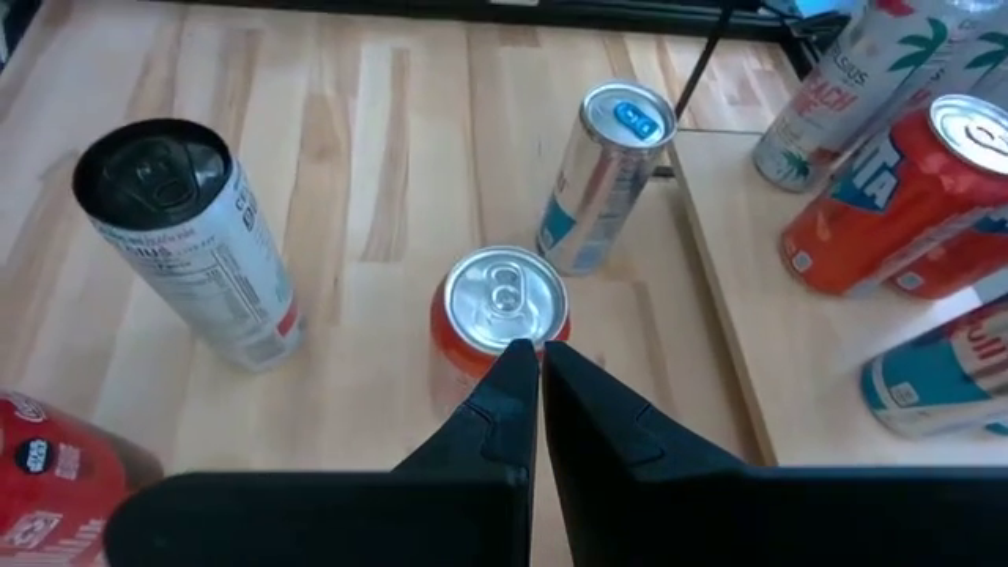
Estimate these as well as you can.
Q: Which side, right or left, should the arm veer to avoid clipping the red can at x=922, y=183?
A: Left
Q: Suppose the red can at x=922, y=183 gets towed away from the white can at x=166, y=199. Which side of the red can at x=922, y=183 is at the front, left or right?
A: Right
